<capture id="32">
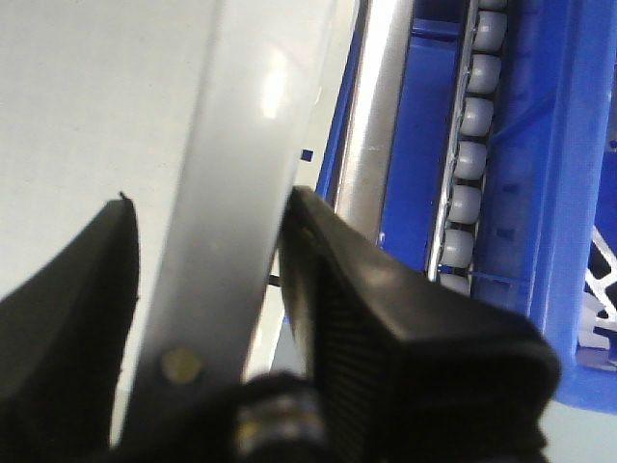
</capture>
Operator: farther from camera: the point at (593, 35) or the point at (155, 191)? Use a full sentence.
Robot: Comparing the point at (593, 35) with the point at (155, 191), the object at greater depth is the point at (155, 191).
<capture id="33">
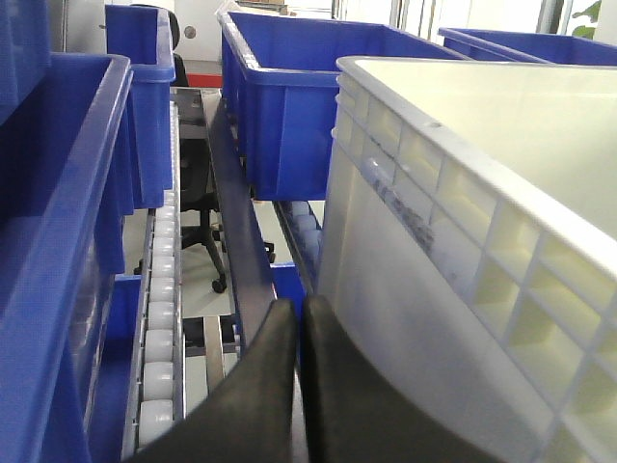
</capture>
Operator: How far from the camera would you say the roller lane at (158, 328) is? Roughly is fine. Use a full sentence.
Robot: The camera sees the roller lane at (158, 328) at a depth of 17 inches.
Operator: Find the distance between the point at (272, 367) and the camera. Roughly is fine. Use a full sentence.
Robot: The range from the camera to the point at (272, 367) is 3 inches.
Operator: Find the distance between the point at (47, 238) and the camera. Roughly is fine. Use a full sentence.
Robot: The distance from the camera to the point at (47, 238) is 8 inches.
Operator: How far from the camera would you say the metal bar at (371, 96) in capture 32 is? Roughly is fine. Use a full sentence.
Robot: The metal bar at (371, 96) in capture 32 has a depth from the camera of 13 inches.
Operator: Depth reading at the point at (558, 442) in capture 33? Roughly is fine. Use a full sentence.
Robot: From the lens, the point at (558, 442) in capture 33 is about 6 inches away.
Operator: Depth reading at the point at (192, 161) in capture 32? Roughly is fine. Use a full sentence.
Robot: The scene depth at the point at (192, 161) in capture 32 is 3 inches.
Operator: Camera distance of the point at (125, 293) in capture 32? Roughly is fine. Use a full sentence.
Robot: The depth of the point at (125, 293) in capture 32 is 4 inches.
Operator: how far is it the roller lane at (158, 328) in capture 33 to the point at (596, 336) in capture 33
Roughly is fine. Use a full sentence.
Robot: As the crow flies, the roller lane at (158, 328) in capture 33 to the point at (596, 336) in capture 33 is 14 inches.
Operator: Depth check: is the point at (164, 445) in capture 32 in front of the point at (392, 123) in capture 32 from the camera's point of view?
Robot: Yes.
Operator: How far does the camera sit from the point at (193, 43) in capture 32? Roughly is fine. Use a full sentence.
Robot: The z-distance from the camera to the point at (193, 43) in capture 32 is 12 inches.
